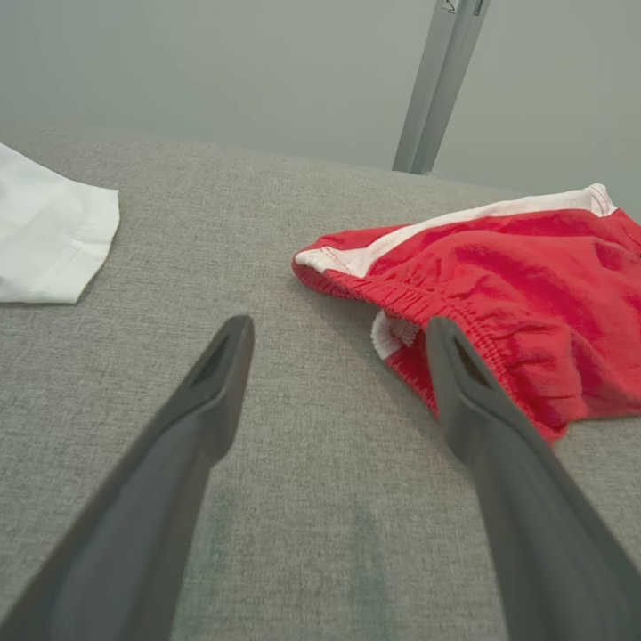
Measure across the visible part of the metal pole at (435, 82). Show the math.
True size ≈ 6.4 cm
Opposite edges: (416, 77), (460, 90)
Size in the image = √((460 − 416)² + (90 − 77)²) = 46 px
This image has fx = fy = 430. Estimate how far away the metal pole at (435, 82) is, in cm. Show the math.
Depth = focal length × true size / size in the image = 430 × 6.4 / 46 = 59.8 cm
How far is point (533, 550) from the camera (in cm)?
6.2
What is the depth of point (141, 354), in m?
0.17
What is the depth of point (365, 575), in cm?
12.9
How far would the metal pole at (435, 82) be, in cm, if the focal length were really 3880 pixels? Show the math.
Depth = focal length × true size / size in the image = 3880 × 6.4 / 46 = 539.8 cm
